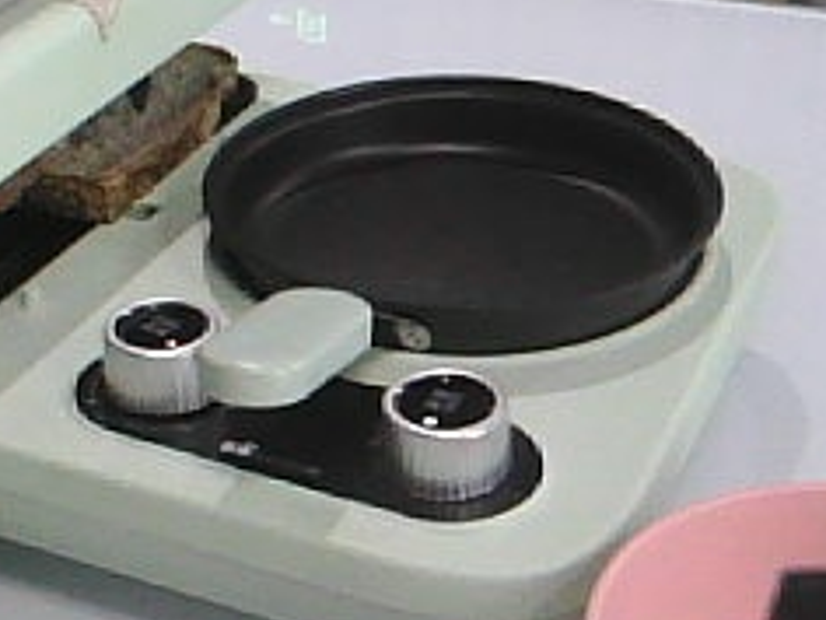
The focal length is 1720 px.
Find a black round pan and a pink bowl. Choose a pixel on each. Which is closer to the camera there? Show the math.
Black round pan: at (512, 215), depth ≈ 57.3 cm
Pink bowl: at (684, 600), depth ≈ 41.6 cm
Depths: 41.6 < 57.3
Answer: pink bowl
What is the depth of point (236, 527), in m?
0.429
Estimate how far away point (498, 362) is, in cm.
48.2
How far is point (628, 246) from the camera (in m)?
0.551
